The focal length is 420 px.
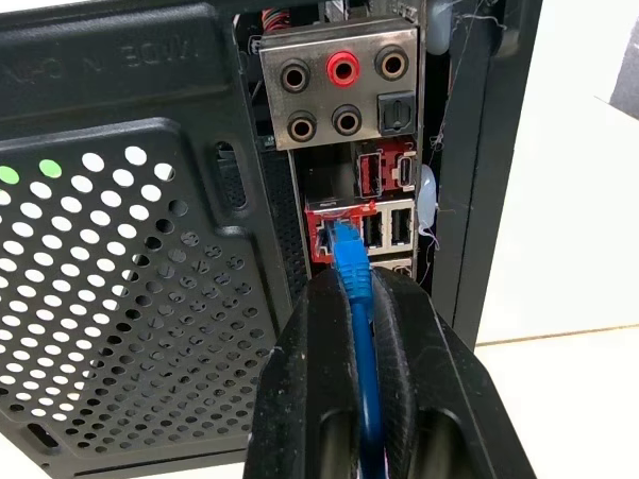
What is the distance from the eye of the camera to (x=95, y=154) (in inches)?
3.95

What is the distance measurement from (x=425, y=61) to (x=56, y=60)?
83 mm

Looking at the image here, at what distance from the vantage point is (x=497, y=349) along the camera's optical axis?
225 mm

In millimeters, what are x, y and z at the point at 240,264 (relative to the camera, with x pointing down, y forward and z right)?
(8, 127, -24)

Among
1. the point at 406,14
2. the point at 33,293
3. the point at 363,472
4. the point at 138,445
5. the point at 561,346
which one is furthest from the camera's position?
the point at 561,346

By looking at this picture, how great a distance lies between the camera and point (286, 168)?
0.368 feet

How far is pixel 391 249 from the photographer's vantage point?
0.431 feet

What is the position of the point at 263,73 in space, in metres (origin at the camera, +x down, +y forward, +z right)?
(-0.038, 0.097, -0.013)

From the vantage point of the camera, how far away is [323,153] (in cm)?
11.7

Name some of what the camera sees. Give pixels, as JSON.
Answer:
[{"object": "blue cable", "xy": [356, 307]}]

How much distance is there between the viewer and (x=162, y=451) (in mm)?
179

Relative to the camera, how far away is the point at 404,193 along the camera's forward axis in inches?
4.86

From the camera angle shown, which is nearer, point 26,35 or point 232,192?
point 26,35

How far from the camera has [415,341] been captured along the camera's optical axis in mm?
68

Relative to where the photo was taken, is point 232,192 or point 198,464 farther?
point 198,464

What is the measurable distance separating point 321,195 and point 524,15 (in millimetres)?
65

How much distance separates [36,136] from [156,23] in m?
0.04
